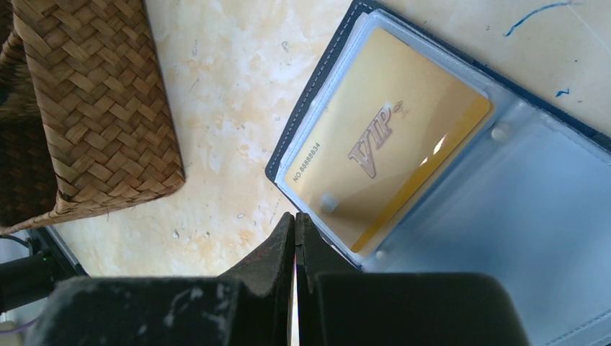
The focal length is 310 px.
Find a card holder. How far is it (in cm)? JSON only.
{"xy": [444, 174], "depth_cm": 11.9}
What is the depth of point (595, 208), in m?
0.09
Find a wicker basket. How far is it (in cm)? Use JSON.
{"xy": [90, 156], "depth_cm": 18.7}
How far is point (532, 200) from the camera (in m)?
0.10
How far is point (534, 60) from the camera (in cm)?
10.6
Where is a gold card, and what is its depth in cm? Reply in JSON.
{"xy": [401, 114], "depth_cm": 12.4}
